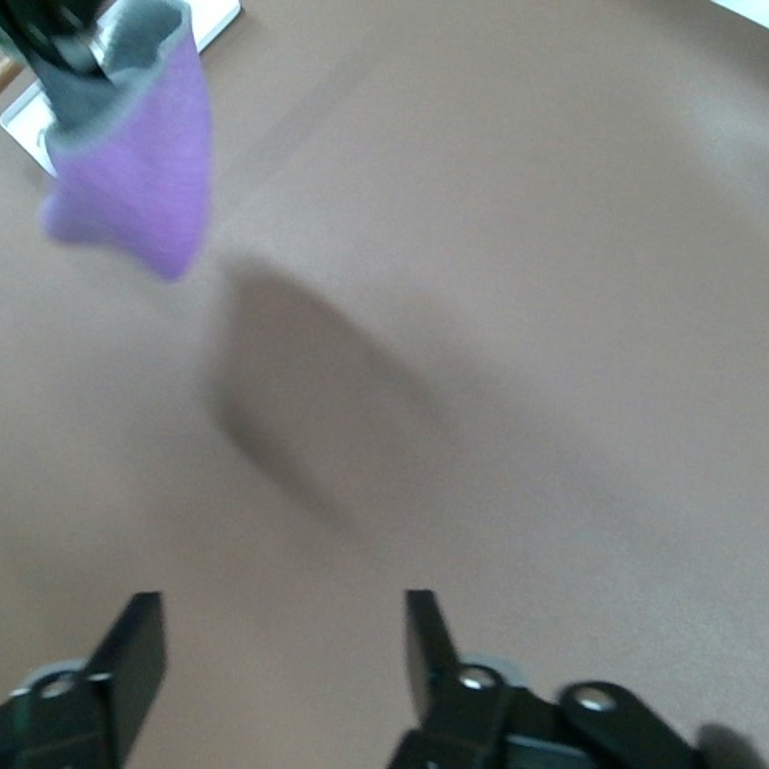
From the end effector fingertips to the purple towel at x=127, y=140 it is 10.3 inches.
